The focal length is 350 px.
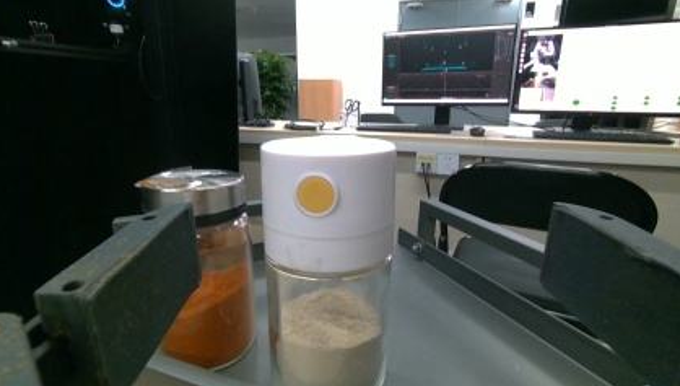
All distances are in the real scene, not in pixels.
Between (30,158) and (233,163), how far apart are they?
663 millimetres

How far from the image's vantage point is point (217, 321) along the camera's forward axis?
0.205 m

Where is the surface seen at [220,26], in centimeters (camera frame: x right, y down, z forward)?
(-46.7, -64.8, 137.2)

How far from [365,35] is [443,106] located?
2206mm

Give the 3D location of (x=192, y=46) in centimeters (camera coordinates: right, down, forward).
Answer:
(-57.7, -57.4, 137.6)

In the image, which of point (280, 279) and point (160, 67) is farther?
point (160, 67)

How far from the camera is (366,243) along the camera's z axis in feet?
0.505

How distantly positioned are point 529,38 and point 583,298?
5.770 ft

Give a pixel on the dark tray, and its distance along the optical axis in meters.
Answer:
(448, 339), 0.242 meters

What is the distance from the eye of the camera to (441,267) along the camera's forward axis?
33.1 cm

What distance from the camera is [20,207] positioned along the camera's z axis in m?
1.045

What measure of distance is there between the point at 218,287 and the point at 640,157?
5.051 feet

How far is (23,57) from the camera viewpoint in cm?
103.4

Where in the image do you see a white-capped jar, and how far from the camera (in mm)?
(329, 266), 152 mm

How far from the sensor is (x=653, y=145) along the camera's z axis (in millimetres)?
1252

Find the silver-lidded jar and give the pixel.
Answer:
(207, 269)

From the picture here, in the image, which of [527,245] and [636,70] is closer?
[527,245]

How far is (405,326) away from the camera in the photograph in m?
0.256

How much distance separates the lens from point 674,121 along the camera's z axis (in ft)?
4.796

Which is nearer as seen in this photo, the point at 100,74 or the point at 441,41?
the point at 100,74
